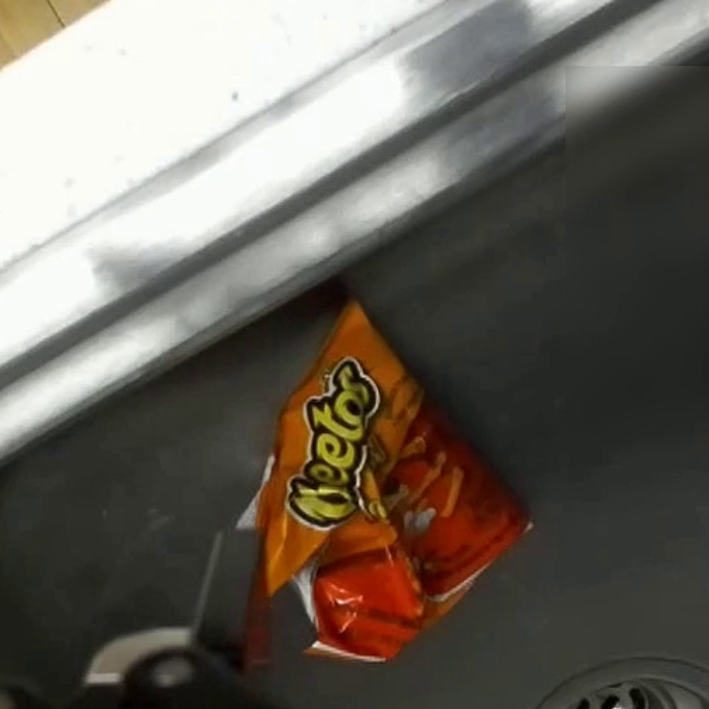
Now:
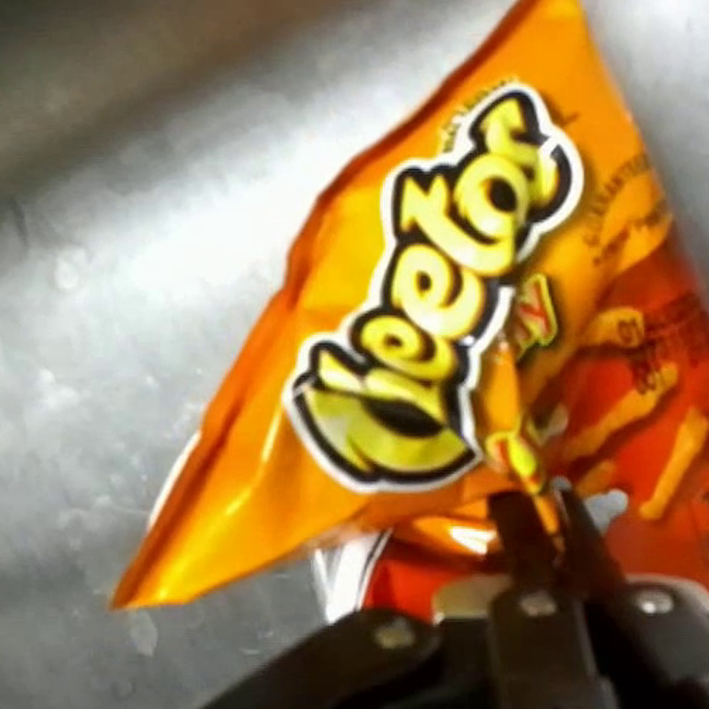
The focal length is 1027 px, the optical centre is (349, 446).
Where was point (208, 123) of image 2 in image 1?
[238, 381]
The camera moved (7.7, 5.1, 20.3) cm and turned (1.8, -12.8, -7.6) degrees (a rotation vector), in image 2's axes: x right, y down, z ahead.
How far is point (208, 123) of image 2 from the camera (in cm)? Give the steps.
In image 1: (238, 381)
Lens distortion: small
With the camera's turn undone = (238, 381) rotated by (-1.8, 12.8, 7.6) degrees = (475, 414)
Shift in y = 414 - 123 = 291 px
Pixels from centre = 414 - 446 = -32 px
Depth = (focal length * move down - pixels from centre * move ahead) / shift = (1027 * 5.1 - (-32) * 20.3) / 291 = (5237.7 - (-649.6)) / 291 = 5887.3 / 291 = 20.2 cm
